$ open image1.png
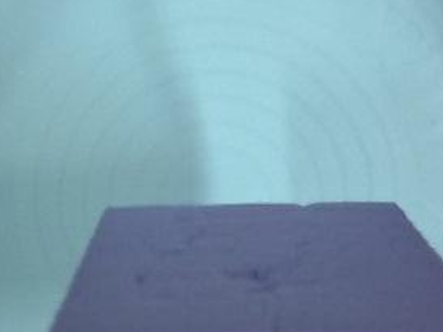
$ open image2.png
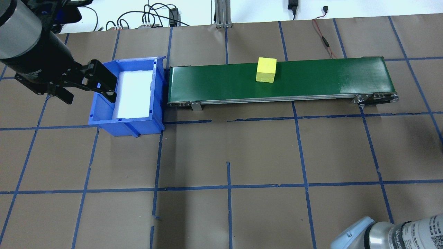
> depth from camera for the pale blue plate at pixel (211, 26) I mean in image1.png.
22.5 centimetres from the camera.
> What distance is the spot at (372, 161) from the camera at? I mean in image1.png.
About 23.7 centimetres from the camera.
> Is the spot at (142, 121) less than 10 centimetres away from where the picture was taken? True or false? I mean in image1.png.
false
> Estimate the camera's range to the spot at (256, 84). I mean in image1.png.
Depth: 23.0 centimetres.
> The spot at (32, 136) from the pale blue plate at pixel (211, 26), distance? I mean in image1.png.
About 6.5 centimetres apart.
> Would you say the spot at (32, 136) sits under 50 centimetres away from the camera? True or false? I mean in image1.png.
true
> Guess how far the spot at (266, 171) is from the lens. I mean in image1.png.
About 23.5 centimetres.
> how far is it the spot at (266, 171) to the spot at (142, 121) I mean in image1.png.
Around 4.2 centimetres.
